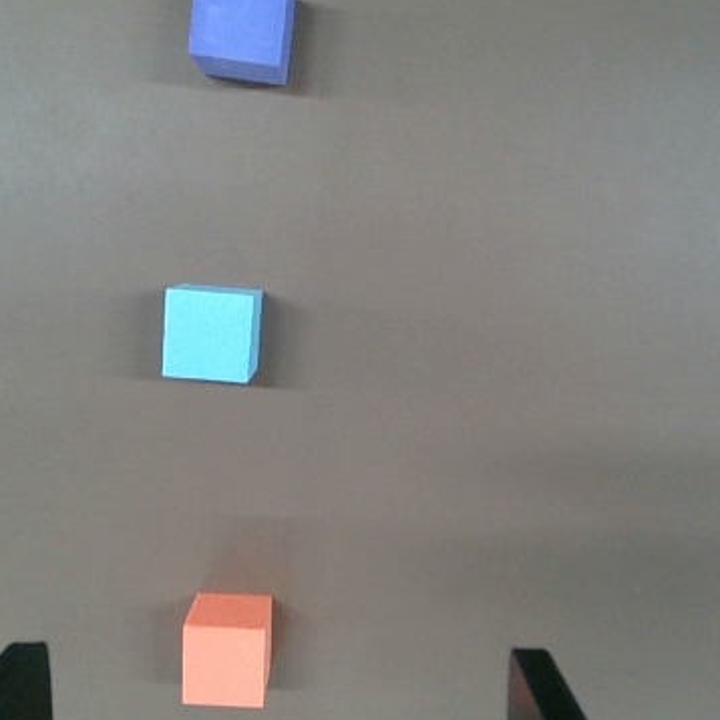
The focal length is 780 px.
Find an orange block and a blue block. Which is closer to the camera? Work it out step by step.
Orange block: pixel (228, 628), depth ≈ 57.1 cm
Blue block: pixel (242, 1), depth ≈ 49.0 cm
Compare the depths: 49.0 < 57.1
Closer: blue block
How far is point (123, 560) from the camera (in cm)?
61.6
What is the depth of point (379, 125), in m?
0.562
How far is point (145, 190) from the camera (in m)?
0.568
